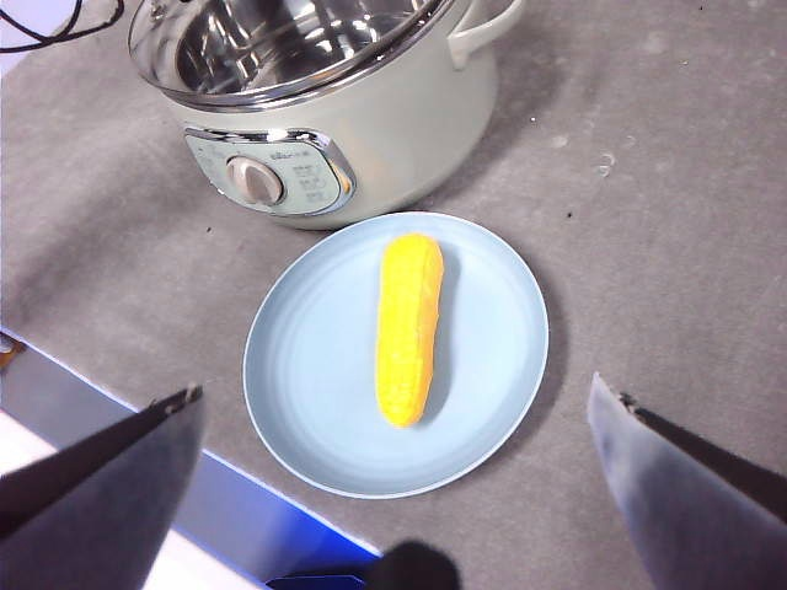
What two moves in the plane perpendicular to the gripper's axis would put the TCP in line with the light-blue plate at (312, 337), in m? Go 0.064 metres left and 0.101 metres down.
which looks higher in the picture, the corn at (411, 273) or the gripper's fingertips In the picture, the corn at (411, 273) appears higher than the gripper's fingertips.
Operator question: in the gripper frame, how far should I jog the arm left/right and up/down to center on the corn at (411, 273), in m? You'd move 0.006 metres right and 0.047 metres down.
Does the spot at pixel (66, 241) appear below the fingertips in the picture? No.
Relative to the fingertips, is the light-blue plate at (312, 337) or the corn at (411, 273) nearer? The corn is nearest.
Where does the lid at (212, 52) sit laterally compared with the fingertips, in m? Should be 0.154 metres left.
